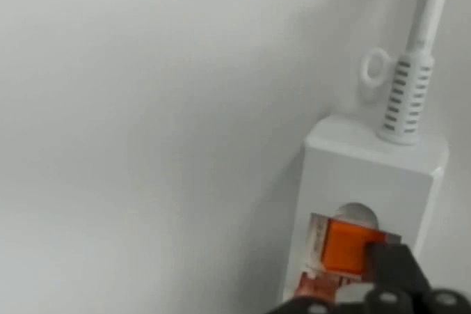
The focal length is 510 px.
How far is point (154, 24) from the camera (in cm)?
21.7
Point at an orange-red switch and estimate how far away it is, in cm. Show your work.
Pixel: (348, 237)
Edges: (347, 272), (358, 226)
Span in the image = √((358 - 347)² + (272 - 226)²) = 47 px
True span ≈ 1.8 cm
Depth = focal length · true span / span in the image = 510 · 1.8 / 47 = 19.5 cm
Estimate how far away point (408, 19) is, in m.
0.187
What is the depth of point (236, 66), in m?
0.214
